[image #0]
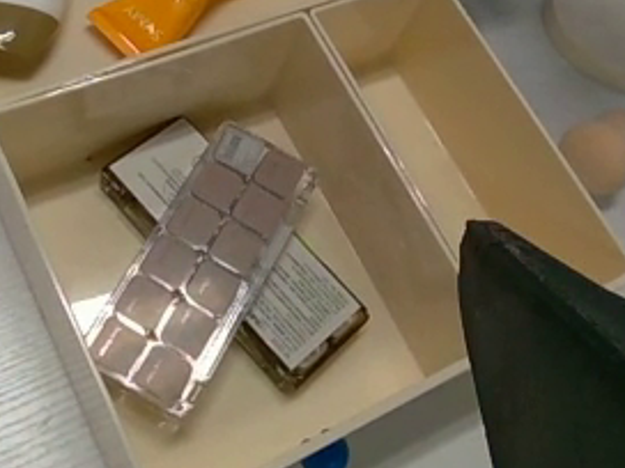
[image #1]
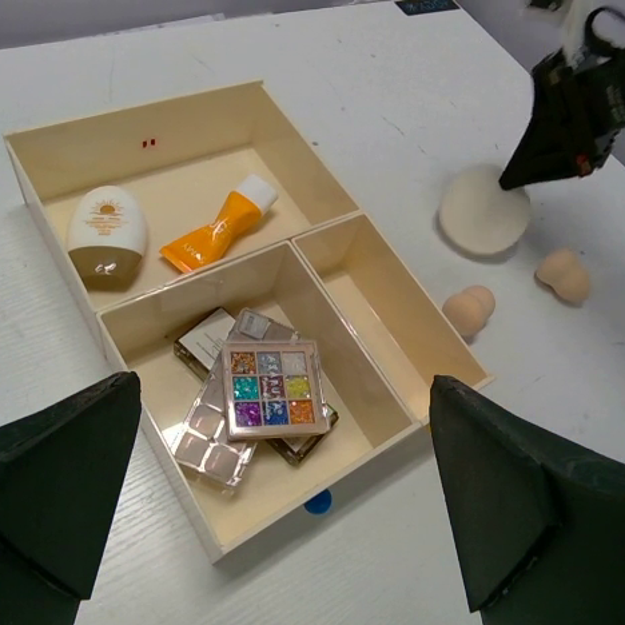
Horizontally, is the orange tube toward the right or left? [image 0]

left

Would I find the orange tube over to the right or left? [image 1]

left

